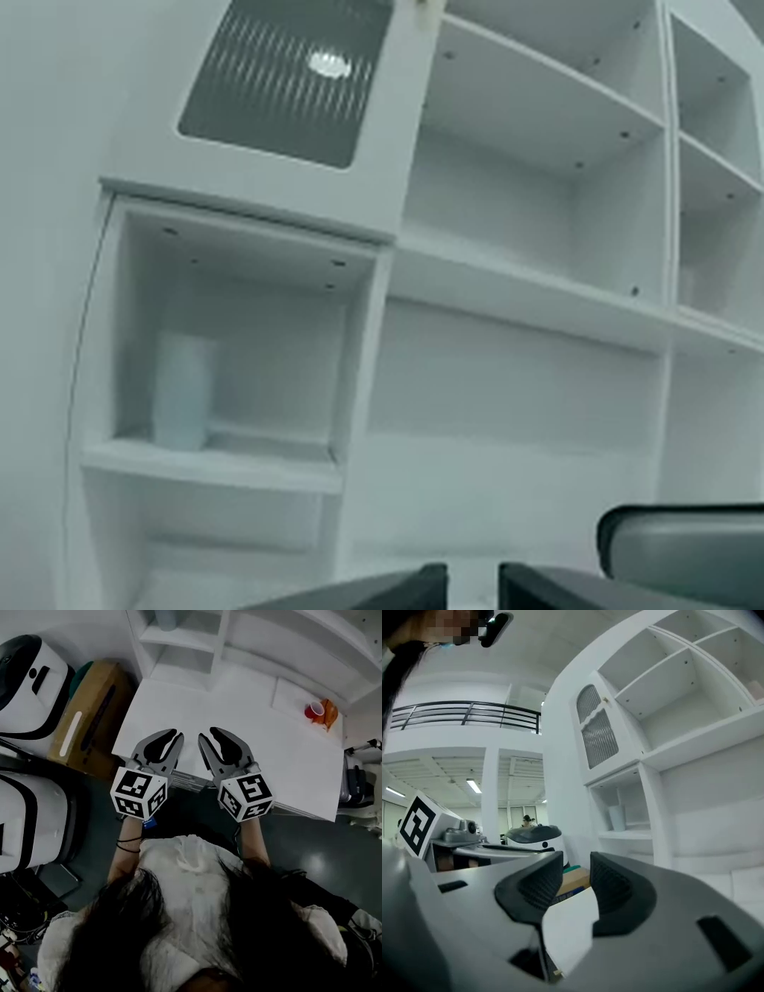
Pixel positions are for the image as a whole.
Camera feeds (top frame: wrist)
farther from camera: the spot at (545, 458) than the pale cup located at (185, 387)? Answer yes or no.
yes
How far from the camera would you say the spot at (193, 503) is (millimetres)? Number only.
566
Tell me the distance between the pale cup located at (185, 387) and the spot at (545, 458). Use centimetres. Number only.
59.5
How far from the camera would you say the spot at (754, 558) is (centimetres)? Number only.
6.3
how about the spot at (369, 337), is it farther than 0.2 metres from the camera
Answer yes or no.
yes
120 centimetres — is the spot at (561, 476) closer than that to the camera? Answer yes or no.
yes
